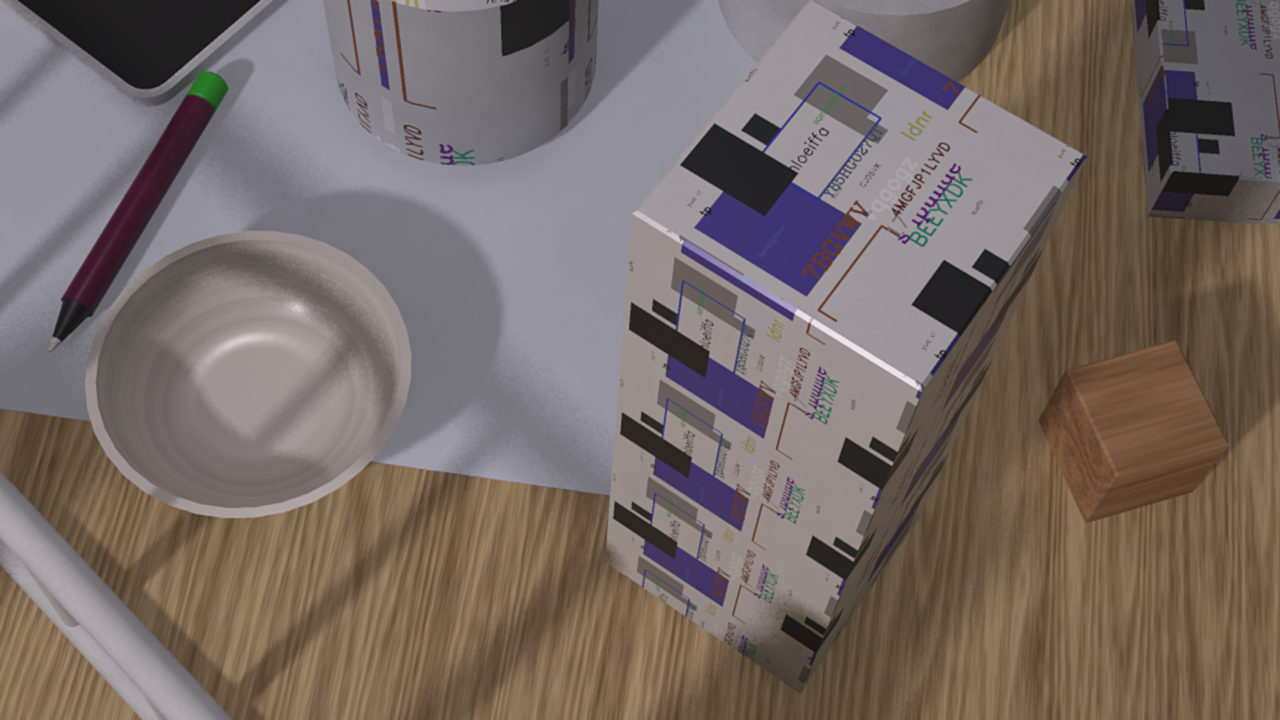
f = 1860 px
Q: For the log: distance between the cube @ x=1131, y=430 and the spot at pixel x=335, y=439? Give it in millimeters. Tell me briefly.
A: Straight line: 229 mm.
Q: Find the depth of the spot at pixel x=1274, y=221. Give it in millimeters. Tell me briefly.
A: It's 598 mm away.
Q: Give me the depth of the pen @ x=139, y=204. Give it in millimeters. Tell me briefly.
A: The camera is 574 mm from the pen @ x=139, y=204.
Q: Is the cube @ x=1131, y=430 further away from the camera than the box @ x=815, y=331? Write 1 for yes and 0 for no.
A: 1
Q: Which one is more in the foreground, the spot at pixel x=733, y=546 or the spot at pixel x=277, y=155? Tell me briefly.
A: Should be the spot at pixel x=733, y=546.
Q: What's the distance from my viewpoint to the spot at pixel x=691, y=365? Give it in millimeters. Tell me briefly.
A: 404 mm.
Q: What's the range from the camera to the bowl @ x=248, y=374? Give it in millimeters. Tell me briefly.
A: The camera is 555 mm from the bowl @ x=248, y=374.
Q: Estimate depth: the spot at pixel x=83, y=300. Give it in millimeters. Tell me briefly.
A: Looks like 558 mm.
